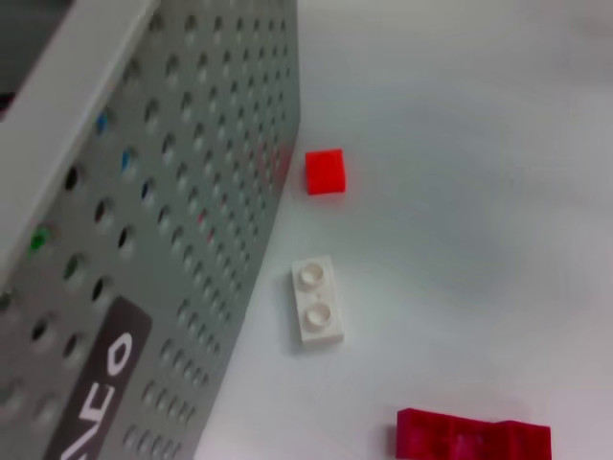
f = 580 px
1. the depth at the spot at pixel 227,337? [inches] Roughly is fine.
8 in.
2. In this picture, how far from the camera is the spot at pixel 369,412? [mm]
208 mm.
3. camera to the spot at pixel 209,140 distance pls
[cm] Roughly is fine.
13 cm.
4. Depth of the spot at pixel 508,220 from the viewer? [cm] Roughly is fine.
24 cm.
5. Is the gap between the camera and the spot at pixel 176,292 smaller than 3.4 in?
No.
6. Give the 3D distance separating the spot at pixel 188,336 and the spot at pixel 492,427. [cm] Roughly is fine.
11 cm.
